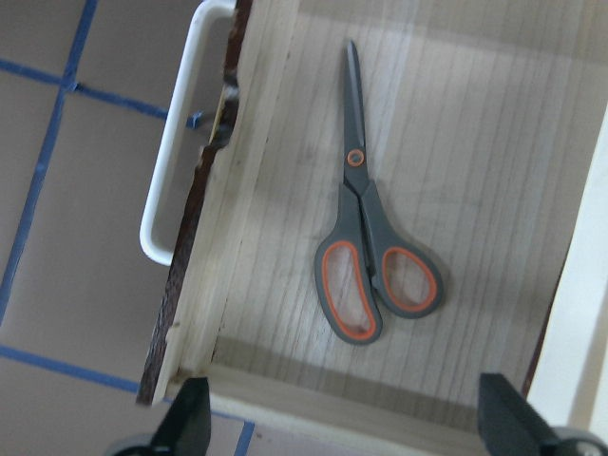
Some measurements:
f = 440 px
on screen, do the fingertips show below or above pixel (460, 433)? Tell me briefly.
In the 2D image, the fingertips are above pixel (460, 433).

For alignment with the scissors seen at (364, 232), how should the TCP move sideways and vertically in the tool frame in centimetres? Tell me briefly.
Approximately 2.4 centimetres right and 4.1 centimetres up.

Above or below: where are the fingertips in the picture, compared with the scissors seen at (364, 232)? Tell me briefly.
In the picture, the fingertips are below the scissors seen at (364, 232).

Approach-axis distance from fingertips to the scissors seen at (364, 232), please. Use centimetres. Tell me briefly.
13.4 centimetres along the approach axis.

